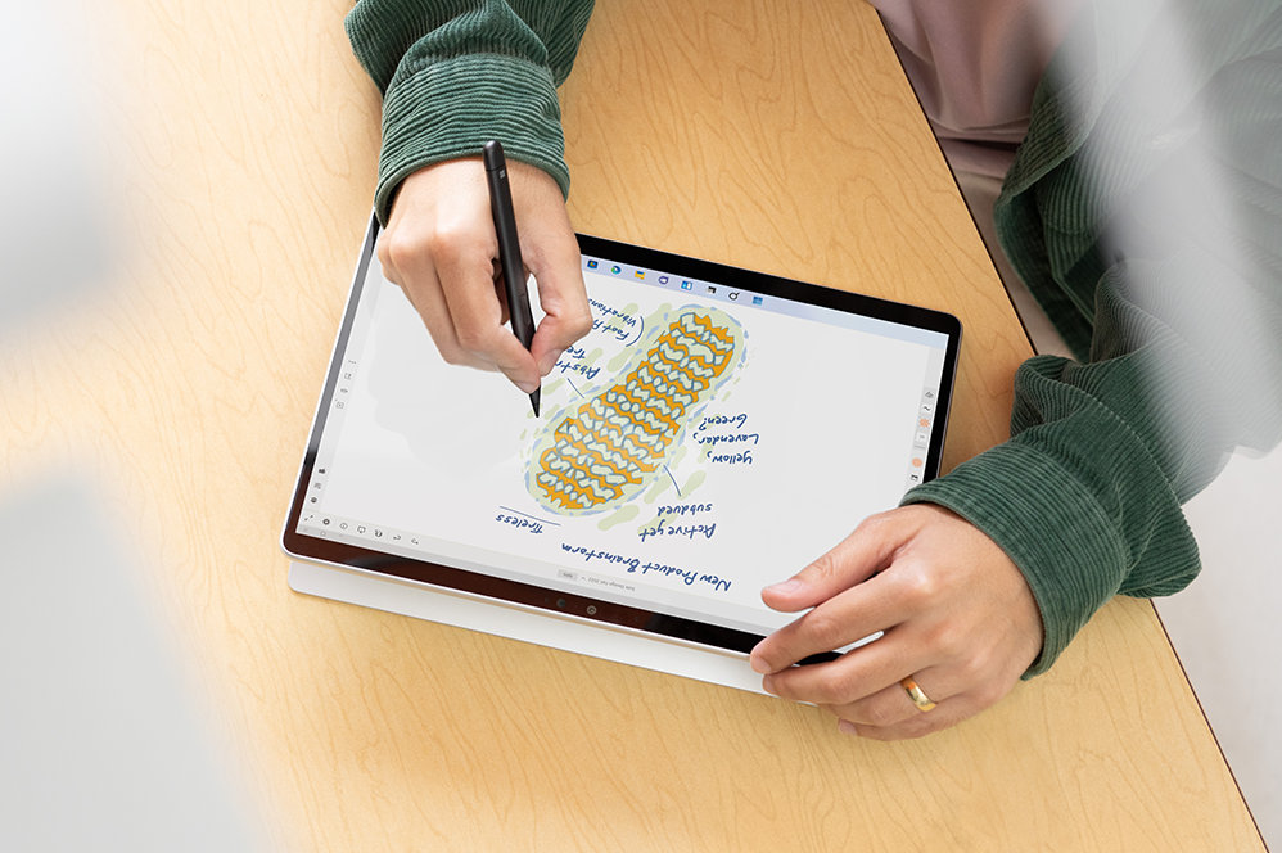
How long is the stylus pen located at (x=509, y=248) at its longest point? Roughly 12.8 centimeters.
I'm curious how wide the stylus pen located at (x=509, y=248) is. Roughly 1.0 centimeters.
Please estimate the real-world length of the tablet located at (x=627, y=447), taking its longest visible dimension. Roughly 33.8 centimeters.
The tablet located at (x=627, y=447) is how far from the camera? Roughly 61.8 centimeters.
